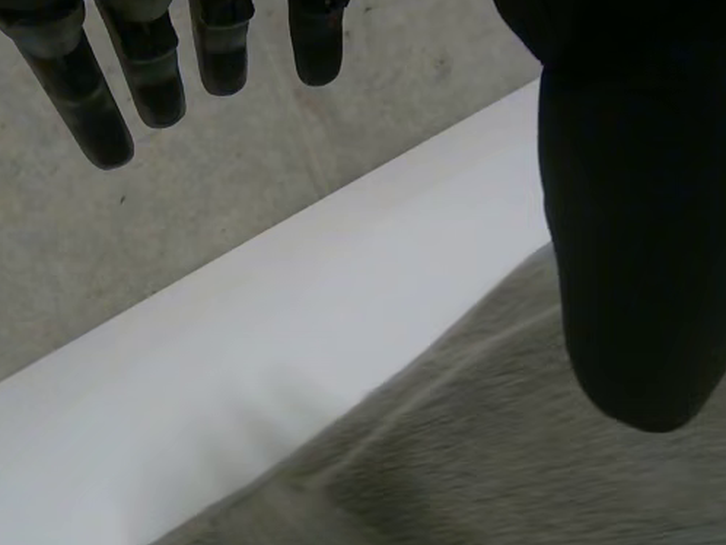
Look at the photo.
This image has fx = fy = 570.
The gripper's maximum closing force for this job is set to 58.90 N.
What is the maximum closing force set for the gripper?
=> The maximum closing force is set to 58.90 N.
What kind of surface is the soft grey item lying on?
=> A smooth white surface
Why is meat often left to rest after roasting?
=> To help it keep its juices
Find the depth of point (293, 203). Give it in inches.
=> 26.1 inches
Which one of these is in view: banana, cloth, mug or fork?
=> Cloth
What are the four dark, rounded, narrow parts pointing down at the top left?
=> Fingers
